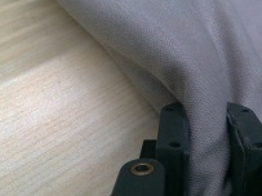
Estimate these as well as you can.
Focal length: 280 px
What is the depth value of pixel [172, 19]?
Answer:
10.4 cm
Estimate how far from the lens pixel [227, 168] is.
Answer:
8.6 cm
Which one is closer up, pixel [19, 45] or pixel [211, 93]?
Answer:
pixel [211, 93]
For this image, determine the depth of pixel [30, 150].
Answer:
12.4 cm
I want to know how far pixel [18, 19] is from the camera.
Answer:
15.5 cm
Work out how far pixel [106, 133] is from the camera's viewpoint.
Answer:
12.7 cm
